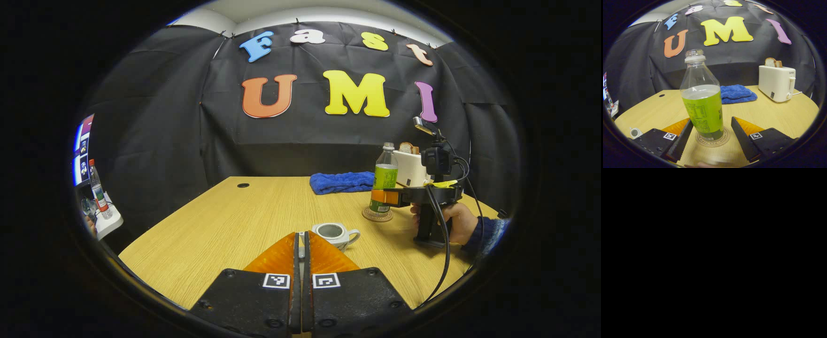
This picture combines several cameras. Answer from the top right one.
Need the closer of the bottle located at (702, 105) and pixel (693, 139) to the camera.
the bottle located at (702, 105)
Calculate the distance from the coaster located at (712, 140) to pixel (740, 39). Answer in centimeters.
58.7 cm
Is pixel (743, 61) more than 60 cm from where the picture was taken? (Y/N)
N
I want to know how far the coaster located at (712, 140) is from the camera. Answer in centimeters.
12.0 cm
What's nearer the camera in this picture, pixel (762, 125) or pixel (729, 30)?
pixel (762, 125)
